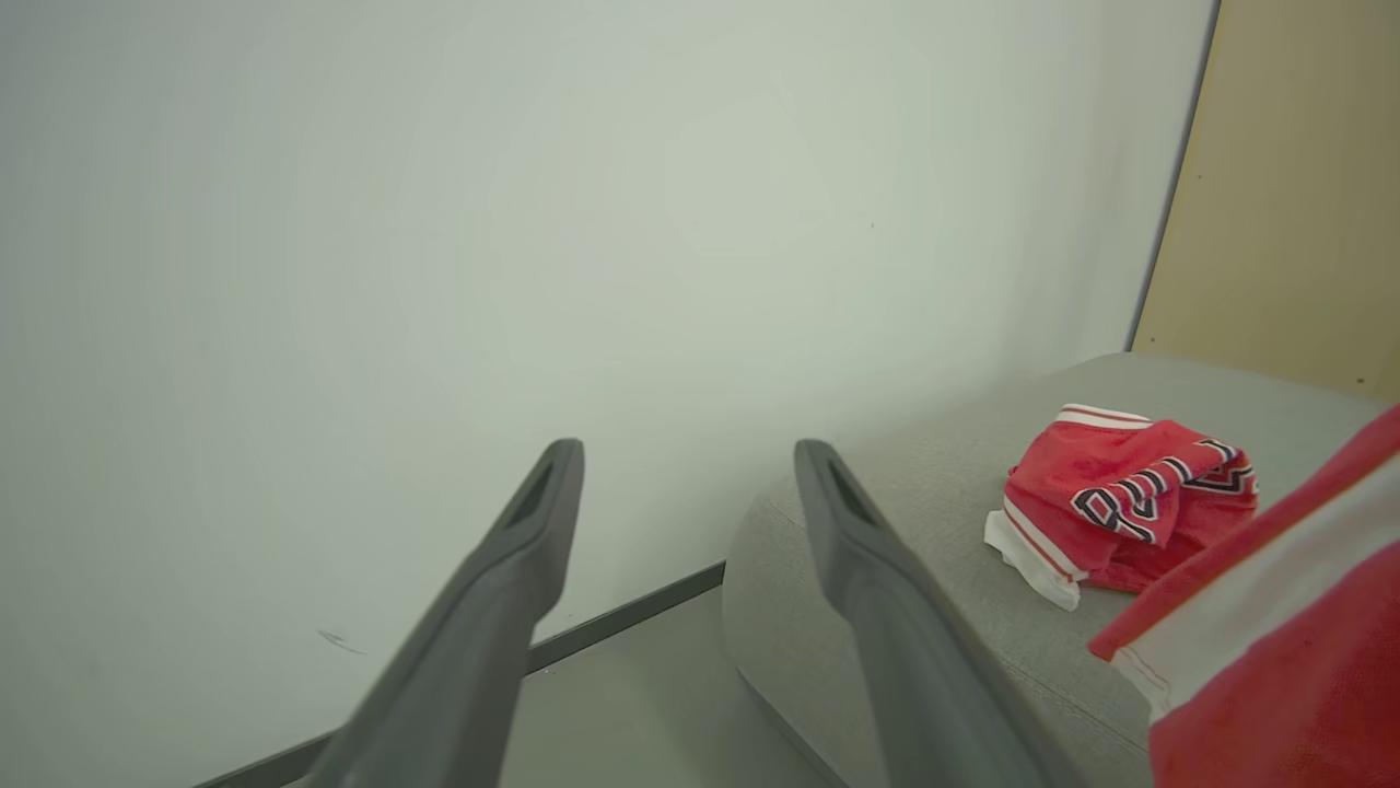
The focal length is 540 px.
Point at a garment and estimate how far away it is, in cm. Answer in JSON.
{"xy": [1130, 490], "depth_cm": 36.9}
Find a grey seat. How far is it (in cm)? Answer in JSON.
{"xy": [931, 472], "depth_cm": 60.8}
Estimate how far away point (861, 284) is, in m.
0.945
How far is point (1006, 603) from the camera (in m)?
0.430
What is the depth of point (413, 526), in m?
0.657
